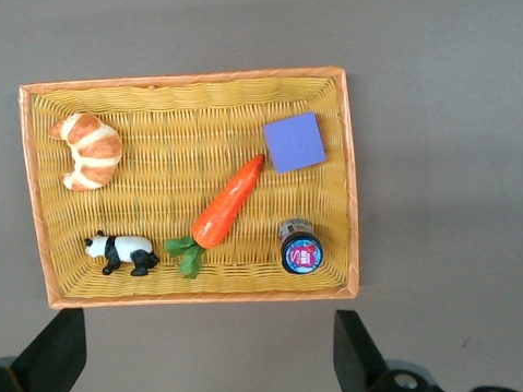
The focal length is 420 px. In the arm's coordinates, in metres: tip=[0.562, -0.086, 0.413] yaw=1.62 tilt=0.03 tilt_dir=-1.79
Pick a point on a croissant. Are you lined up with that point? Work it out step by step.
Croissant: at (95, 143)
Where the gripper would land: (237, 200)
Offset right in the picture ≈ -0.174 m
Offset up in the picture ≈ 0.075 m
Picture right, in the arm's axes = (cos(yaw), sin(yaw)) = (cos(1.62), sin(1.62)) = (-0.049, 0.999)
Picture up, in the arm's axes = (-sin(yaw), cos(yaw)) = (-0.999, -0.049)
Move = offset right × picture right + offset up × picture up = -0.174 × (-0.049, 0.999) + 0.075 × (-0.999, -0.049) = (-0.066, -0.178) m
Goal = tip + move = (0.562, -0.086) + (-0.066, -0.178) = (0.496, -0.264) m
Distance to move = √((-0.066)² + (-0.178)²) = 0.190 m
Lined up (within 0.02 m)? 0.190 ≥ 0.02, so no
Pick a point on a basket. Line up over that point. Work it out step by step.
Basket: at (190, 129)
Where the gripper would land: (237, 200)
Offset right in the picture ≈ -0.062 m
Offset up in the picture ≈ 0.091 m
Picture right, in the arm's axes = (cos(yaw), sin(yaw)) = (cos(1.62), sin(1.62)) = (-0.049, 0.999)
Picture up, in the arm's axes = (-sin(yaw), cos(yaw)) = (-0.999, -0.049)
Move = offset right × picture right + offset up × picture up = -0.062 × (-0.049, 0.999) + 0.091 × (-0.999, -0.049) = (-0.088, -0.066) m
Goal = tip + move = (0.562, -0.086) + (-0.088, -0.066) = (0.474, -0.152) m
Distance to move = √((-0.088)² + (-0.066)²) = 0.110 m
Lined up already (within 0.02 m)? 0.110 ≥ 0.02, so no
